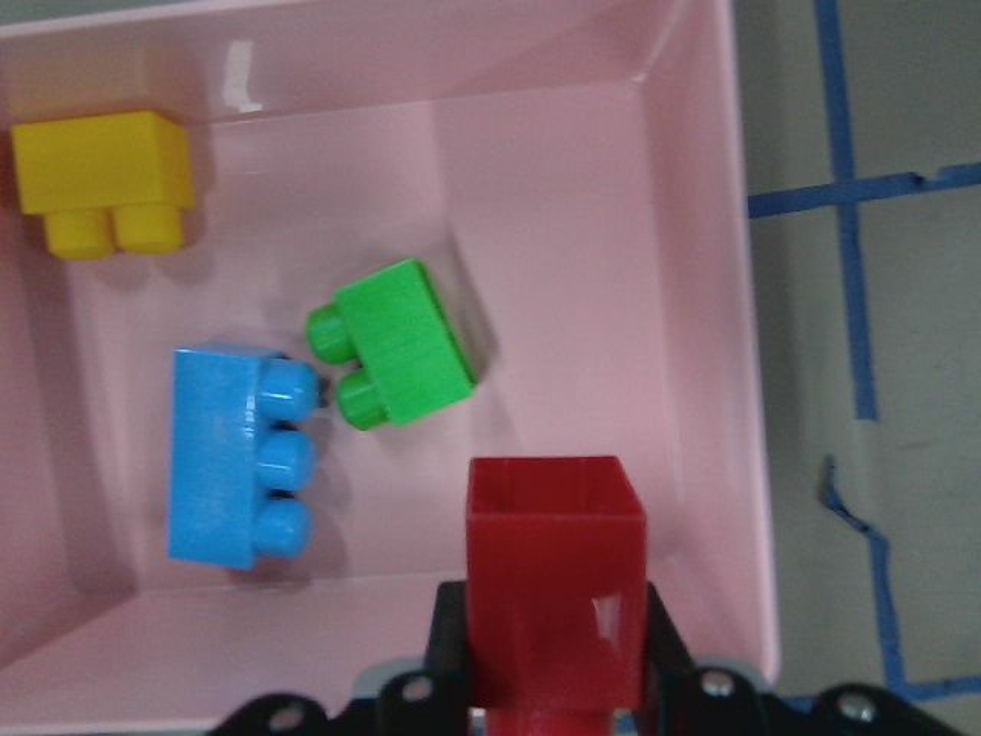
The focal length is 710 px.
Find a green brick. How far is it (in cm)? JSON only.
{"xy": [387, 322], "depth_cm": 29.8}
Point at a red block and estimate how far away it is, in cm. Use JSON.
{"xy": [557, 525], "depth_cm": 12.4}
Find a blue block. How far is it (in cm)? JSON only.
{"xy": [236, 391], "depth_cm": 30.6}
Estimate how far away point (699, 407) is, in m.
0.287
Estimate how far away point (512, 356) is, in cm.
33.0
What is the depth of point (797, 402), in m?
0.329
